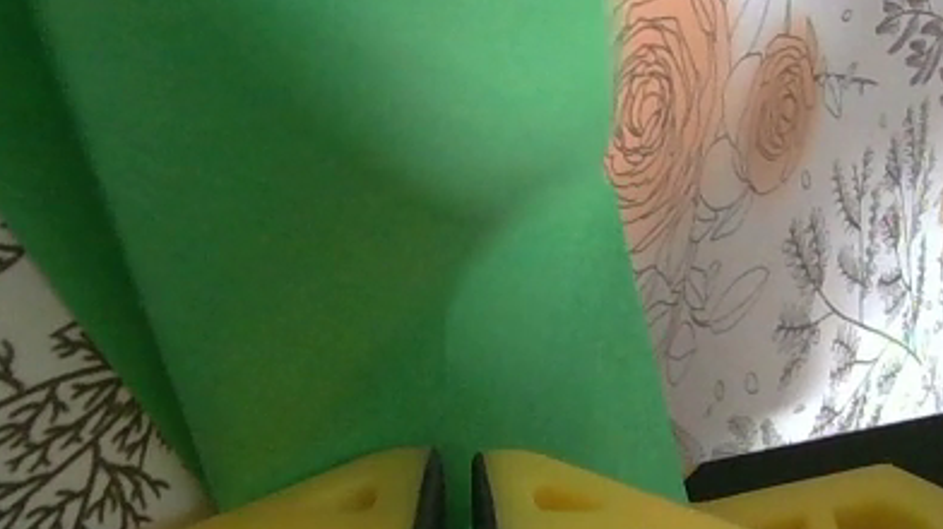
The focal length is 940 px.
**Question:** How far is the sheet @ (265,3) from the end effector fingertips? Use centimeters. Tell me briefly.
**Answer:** 5.4 centimeters.

